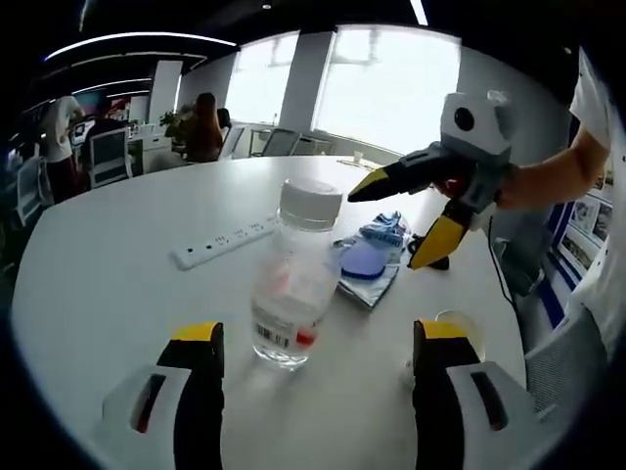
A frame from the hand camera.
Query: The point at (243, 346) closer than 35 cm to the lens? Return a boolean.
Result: true
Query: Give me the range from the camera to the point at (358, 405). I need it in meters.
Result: ~0.147 m
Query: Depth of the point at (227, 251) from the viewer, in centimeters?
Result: ~31.6 cm
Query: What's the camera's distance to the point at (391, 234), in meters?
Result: ~0.430 m
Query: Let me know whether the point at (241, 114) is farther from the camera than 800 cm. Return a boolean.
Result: false
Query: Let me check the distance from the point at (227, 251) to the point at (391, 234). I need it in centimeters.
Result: ~33.1 cm
